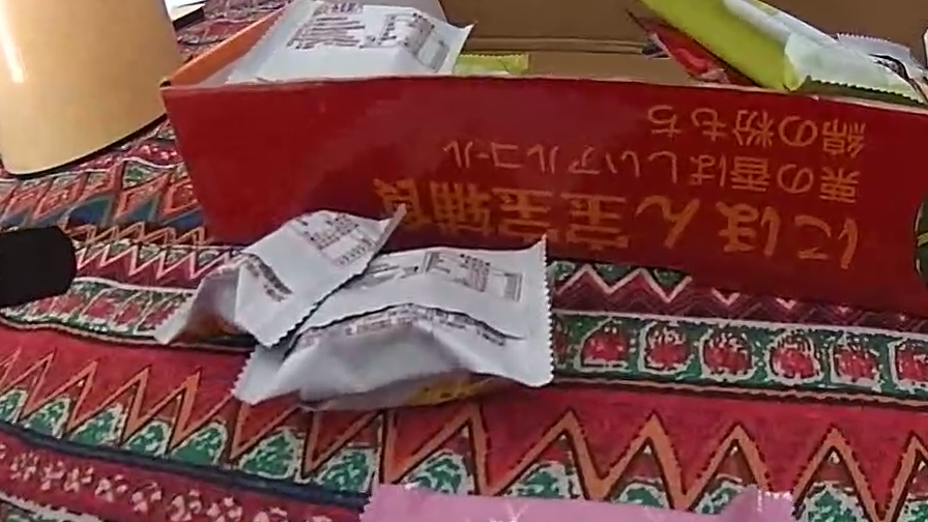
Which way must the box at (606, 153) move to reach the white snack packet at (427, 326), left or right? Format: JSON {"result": "left"}
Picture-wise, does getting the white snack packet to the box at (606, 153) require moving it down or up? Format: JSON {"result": "up"}
